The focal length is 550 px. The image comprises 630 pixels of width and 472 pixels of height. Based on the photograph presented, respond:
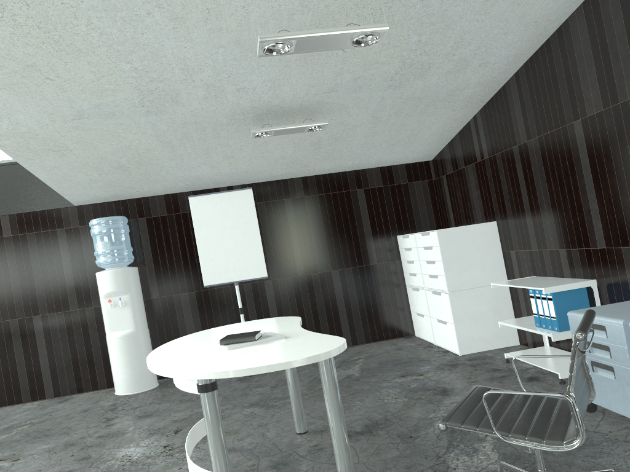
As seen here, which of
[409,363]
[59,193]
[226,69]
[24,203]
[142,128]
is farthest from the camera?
[24,203]

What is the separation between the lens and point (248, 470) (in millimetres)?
3066

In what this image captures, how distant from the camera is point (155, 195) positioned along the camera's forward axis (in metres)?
5.97

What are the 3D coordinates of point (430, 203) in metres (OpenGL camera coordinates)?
(1.36, 0.38, -6.38)

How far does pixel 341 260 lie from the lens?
6.20 meters

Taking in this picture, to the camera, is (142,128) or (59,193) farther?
(59,193)

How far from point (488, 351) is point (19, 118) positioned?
14.0ft

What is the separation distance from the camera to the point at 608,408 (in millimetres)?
2970

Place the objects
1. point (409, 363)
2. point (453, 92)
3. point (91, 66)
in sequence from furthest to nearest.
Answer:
1. point (409, 363)
2. point (453, 92)
3. point (91, 66)

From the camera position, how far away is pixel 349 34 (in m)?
2.54

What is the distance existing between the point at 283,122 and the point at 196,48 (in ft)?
4.55

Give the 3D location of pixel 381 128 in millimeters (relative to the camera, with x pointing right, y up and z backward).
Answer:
(618, 1003, -5096)

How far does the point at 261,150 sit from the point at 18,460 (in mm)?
3137

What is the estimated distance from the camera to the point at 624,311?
2942mm

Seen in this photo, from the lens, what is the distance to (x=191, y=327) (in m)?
5.96

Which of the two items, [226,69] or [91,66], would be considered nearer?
[91,66]

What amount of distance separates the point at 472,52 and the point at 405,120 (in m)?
1.15

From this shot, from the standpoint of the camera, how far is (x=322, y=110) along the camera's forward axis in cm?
447

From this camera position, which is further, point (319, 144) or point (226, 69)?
point (319, 144)

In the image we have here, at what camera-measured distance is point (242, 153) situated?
16.9ft

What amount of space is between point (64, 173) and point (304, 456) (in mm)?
3312

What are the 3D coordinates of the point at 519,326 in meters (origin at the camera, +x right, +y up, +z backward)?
(1.56, -0.69, -4.15)

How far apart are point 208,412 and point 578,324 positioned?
6.96ft
